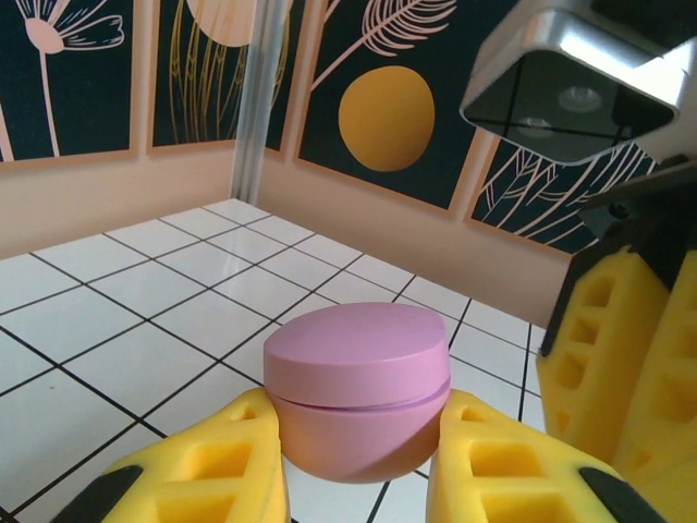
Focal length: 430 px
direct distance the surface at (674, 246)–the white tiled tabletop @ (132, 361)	42.8 centimetres
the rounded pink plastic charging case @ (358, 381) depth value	7.5 centimetres
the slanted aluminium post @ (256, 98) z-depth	81.4 centimetres
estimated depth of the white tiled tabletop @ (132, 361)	41.0 centimetres
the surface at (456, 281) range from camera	78.2 centimetres
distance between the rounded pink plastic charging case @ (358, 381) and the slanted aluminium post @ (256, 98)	83.0 centimetres
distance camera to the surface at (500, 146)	69.3 centimetres
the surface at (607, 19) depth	8.8 centimetres
